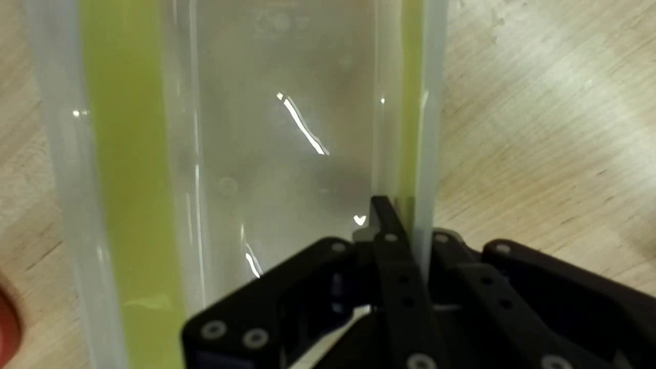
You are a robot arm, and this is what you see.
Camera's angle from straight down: 14 deg
